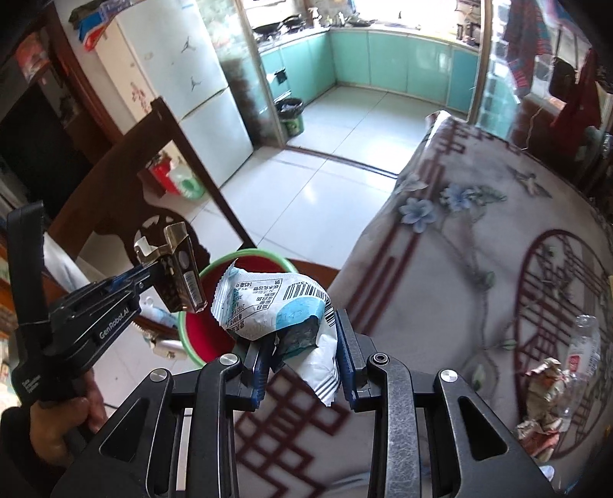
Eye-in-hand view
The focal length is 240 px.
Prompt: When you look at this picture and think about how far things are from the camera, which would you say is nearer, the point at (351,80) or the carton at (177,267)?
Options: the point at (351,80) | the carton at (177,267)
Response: the carton at (177,267)

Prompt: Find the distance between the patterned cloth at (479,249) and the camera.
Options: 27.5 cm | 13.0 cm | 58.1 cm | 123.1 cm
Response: 27.5 cm

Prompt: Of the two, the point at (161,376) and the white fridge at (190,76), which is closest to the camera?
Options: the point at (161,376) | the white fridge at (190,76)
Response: the point at (161,376)

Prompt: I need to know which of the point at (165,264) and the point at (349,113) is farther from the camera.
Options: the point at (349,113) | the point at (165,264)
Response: the point at (349,113)

